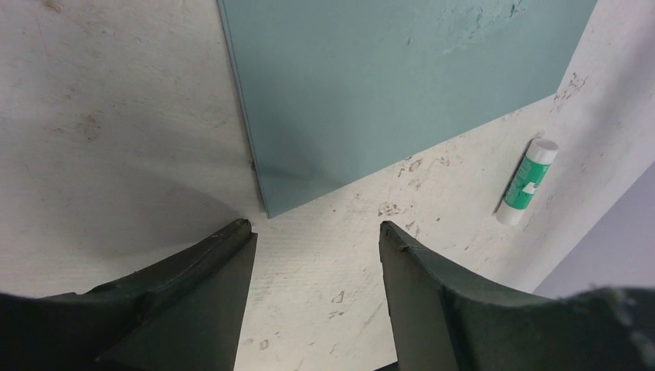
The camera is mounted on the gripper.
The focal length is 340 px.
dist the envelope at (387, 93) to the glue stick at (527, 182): 7.2 inches
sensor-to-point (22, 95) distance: 3.4 inches
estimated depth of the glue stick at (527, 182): 10.6 inches
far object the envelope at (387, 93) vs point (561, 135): Point (561, 135)
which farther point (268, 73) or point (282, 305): Point (282, 305)
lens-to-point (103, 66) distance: 3.6 inches
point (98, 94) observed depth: 3.7 inches
